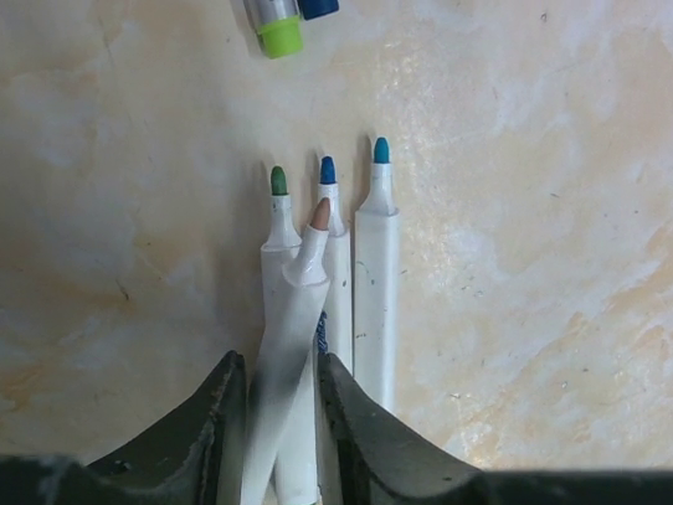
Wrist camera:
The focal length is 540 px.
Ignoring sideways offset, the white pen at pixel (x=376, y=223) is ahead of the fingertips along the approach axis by 3 cm.
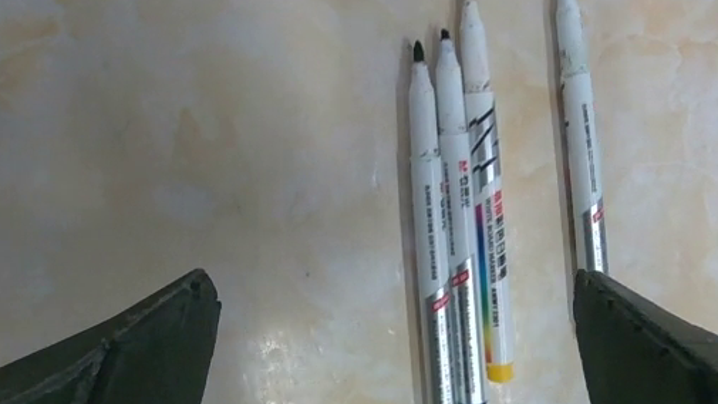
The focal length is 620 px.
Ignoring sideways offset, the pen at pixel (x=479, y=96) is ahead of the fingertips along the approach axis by 7 cm.
